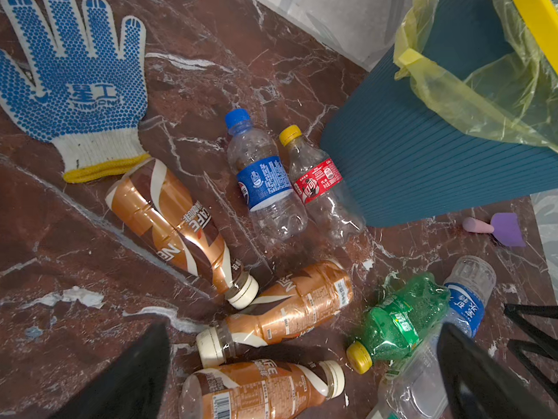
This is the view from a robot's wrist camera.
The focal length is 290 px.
After spinning the image a half circle, would the bin at 419,170 lie left or right of centre?
=> left
Dragging the brown bottle at 150,199 to the left in the image: toward the centre or away from the centre?
=> away from the centre
